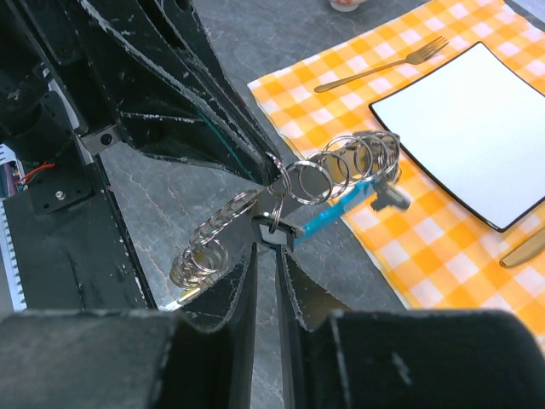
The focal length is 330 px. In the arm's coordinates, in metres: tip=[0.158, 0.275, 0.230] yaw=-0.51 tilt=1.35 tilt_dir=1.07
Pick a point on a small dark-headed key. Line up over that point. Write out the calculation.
Small dark-headed key: pixel (278, 231)
Where the gripper would land: (275, 324)
Gap right in the picture ≈ 0.006 m
Gap up in the picture ≈ 0.008 m
Picture right, in the arm's axes = (cos(yaw), sin(yaw)) = (cos(-0.51), sin(-0.51)) = (0.873, -0.488)
Picture up, in the arm's axes = (-sin(yaw), cos(yaw)) = (0.488, 0.873)
Move = gap right * picture right + gap up * picture up = 0.006 * (0.873, -0.488) + 0.008 * (0.488, 0.873) = (0.009, 0.004) m
New position = tip + move = (0.158, 0.275) + (0.009, 0.004) = (0.167, 0.279) m
Length of the move = sqrt(0.009^2 + 0.004^2) = 0.010 m
Lined up to begin with (within 0.02 m)? 0.010 < 0.02, so yes
